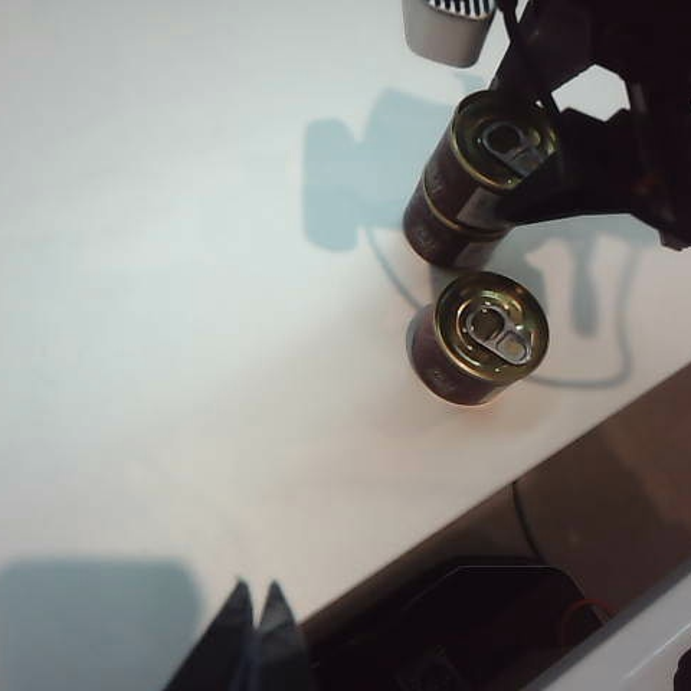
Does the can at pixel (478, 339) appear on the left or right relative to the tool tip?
Right.

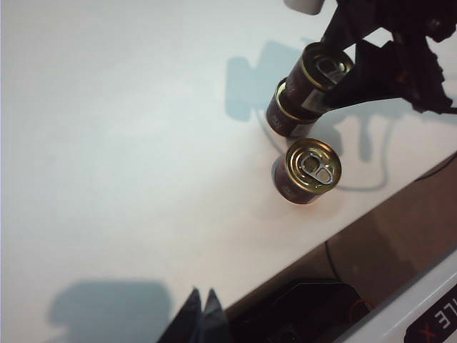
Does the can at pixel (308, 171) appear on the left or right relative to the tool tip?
Right.

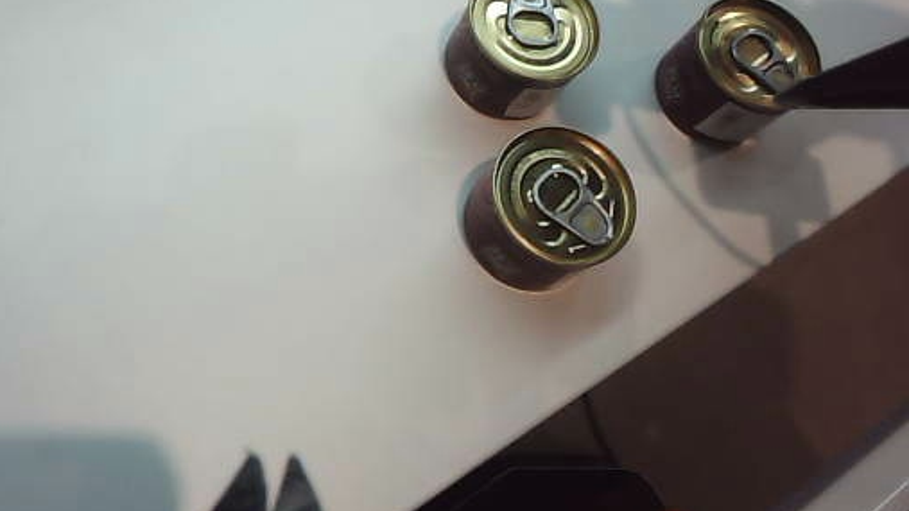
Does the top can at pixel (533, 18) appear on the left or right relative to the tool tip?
Right.

